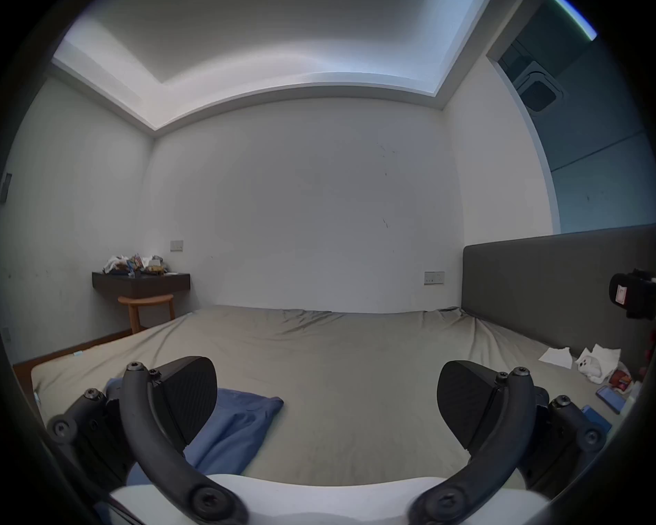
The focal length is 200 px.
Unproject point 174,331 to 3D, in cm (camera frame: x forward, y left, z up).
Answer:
(77.9, 80.4, -35.9)

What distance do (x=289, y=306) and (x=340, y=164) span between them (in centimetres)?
114.3

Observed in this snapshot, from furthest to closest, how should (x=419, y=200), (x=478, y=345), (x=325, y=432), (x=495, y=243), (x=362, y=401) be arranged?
(x=419, y=200) → (x=495, y=243) → (x=478, y=345) → (x=362, y=401) → (x=325, y=432)

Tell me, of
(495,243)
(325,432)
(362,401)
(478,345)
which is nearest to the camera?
(325,432)

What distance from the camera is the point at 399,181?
1369 mm

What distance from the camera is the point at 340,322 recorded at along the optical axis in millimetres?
1163

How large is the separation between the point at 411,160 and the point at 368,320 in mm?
1283

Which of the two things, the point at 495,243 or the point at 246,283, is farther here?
the point at 246,283

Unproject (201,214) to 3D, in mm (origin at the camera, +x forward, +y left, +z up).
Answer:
(1446, 1099, 415)

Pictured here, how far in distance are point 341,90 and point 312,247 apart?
4.759 ft

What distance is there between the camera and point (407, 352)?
2.378 ft

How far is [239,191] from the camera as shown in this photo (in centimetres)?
142.8

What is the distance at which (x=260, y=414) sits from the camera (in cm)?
35.2

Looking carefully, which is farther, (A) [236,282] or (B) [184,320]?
(A) [236,282]

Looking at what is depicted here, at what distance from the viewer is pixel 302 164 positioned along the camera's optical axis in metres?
1.404

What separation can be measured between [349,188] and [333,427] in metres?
1.402

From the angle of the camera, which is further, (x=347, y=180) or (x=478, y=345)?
(x=347, y=180)

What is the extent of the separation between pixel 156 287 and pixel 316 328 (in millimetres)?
1209

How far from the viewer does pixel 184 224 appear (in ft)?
4.778

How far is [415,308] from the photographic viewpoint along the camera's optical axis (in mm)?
1359

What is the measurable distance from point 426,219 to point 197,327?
168.9 cm

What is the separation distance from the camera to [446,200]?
1.347m

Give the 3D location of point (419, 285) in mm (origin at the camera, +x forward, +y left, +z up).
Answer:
(1360, -683, -169)
